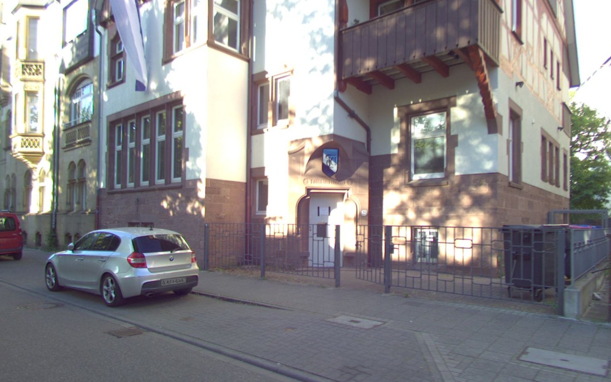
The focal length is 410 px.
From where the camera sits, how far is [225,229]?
11127 mm

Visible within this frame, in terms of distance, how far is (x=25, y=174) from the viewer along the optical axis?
21.0m

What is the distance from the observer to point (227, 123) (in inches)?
488

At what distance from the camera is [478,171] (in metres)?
10.3

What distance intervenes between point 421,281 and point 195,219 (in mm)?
6444

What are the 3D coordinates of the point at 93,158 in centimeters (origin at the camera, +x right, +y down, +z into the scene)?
(-842, -126, 1623)

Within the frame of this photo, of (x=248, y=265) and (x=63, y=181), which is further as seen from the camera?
(x=63, y=181)

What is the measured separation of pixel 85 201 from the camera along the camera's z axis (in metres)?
16.5

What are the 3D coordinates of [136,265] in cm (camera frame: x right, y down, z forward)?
(-299, 129, 717)

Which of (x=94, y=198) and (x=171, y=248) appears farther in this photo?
(x=94, y=198)

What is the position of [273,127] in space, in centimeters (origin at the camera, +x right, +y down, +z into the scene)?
(-94, -182, 1229)

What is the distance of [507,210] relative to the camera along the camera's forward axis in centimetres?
1059

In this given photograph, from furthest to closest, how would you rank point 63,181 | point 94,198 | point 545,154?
point 63,181
point 94,198
point 545,154

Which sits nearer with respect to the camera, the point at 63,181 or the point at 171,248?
the point at 171,248

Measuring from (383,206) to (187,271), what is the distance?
245 inches

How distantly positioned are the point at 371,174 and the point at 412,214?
1.69 m

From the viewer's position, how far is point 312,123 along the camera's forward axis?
11466 mm

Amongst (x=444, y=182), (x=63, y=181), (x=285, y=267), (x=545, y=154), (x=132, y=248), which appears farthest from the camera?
(x=63, y=181)

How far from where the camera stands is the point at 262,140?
41.4 ft

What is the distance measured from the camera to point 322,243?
11.9 metres

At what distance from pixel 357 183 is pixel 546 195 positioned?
751 cm

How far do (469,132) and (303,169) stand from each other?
434 centimetres

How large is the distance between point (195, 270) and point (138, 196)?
23.3 ft
